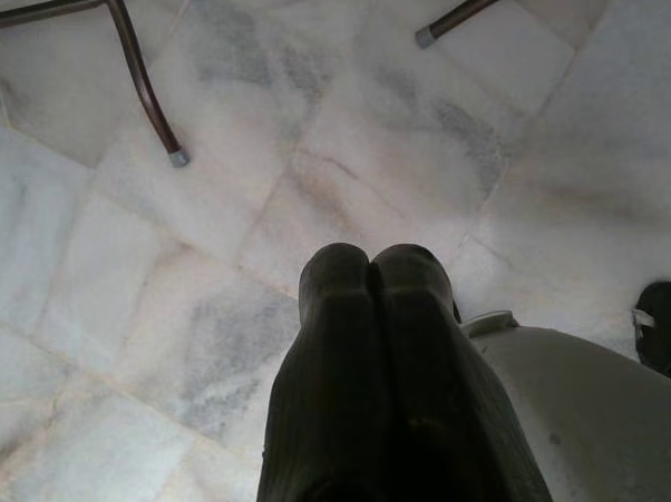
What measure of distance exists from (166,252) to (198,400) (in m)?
0.220

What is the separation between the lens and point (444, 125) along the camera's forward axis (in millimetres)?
610

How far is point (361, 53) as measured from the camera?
0.626 metres

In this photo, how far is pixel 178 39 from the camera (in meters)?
0.659

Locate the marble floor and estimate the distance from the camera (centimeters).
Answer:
[177, 203], 65.4 centimeters

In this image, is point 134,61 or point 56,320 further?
point 56,320

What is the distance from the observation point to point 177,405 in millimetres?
651

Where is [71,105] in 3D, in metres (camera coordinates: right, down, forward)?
(-0.404, -0.224, 0.680)

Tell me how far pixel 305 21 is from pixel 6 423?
75.4cm

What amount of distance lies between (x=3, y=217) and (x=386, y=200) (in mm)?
590

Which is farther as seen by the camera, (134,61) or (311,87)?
(311,87)

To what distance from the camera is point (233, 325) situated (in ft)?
2.106

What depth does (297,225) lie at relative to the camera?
63.2cm

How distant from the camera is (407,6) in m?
0.620

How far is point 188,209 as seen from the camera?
25.65 inches

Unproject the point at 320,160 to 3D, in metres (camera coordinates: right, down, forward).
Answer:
(-0.021, -0.127, 0.629)

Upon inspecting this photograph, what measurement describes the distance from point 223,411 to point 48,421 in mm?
277

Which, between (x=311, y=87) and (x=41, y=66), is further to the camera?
(x=41, y=66)
